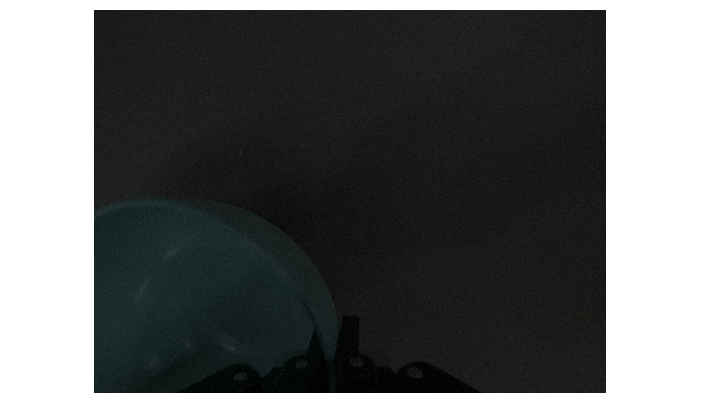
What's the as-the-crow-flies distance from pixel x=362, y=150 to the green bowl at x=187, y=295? 0.181 metres
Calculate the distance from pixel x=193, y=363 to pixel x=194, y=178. 0.185 metres
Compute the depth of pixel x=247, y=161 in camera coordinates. 0.318 metres
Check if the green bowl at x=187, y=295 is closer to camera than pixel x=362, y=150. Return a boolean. True
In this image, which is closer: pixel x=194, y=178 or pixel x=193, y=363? Pixel x=193, y=363
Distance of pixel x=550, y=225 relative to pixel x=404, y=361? 0.192 metres
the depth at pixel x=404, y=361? 0.347 metres
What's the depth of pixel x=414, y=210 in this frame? 0.317 metres
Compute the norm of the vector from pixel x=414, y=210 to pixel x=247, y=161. 0.156 metres
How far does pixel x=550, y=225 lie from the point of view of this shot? 0.309 metres
